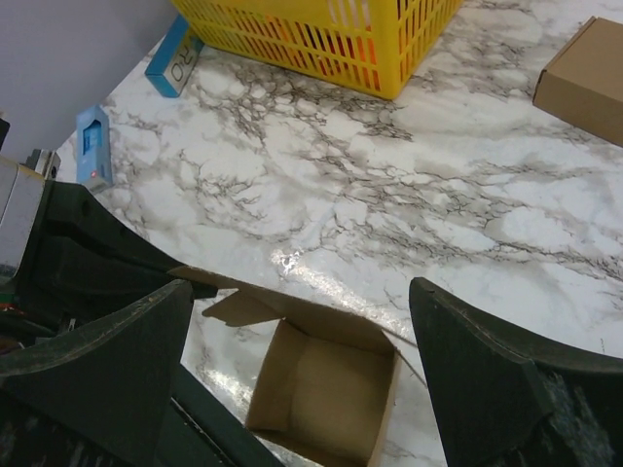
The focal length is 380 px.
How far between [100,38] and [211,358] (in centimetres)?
60.8

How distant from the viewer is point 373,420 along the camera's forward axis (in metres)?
0.355

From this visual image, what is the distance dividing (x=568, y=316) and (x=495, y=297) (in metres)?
0.063

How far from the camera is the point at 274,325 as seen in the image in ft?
1.393

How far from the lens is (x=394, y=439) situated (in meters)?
0.346

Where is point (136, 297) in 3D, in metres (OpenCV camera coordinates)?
(-0.102, 0.036, 0.219)

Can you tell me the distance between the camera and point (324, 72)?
1.735 feet

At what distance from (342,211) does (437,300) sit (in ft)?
1.144

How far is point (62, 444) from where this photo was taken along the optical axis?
0.073m

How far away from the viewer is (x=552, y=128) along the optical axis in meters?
0.430

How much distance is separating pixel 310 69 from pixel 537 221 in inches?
14.14

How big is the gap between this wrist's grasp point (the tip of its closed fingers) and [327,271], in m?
0.286

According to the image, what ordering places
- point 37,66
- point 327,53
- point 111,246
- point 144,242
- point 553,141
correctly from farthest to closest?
point 37,66 > point 327,53 > point 553,141 > point 144,242 > point 111,246

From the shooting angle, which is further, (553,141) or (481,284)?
(553,141)

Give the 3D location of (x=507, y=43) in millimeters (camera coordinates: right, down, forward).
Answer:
(254, -253, 497)

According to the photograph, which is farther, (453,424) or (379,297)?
(379,297)

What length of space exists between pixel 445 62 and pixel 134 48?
576mm

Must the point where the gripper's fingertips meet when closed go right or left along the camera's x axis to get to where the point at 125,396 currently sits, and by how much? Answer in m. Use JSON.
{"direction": "left", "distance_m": 0.042}

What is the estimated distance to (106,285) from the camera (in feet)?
0.644

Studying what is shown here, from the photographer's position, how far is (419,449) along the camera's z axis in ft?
1.108

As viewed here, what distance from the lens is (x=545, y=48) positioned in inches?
18.81

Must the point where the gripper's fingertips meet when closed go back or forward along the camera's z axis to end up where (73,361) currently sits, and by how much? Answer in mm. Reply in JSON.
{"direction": "back", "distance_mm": 73}

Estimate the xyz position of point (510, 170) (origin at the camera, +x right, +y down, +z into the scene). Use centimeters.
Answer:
(21.9, -7.2, 42.3)

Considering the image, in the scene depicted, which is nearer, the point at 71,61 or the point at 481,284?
the point at 481,284

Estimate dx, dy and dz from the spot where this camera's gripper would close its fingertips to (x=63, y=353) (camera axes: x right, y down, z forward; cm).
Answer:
(-4.6, 0.5, -7.1)

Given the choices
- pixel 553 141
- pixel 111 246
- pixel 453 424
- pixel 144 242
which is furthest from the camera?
pixel 553 141

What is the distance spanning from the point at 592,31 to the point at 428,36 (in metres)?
0.176
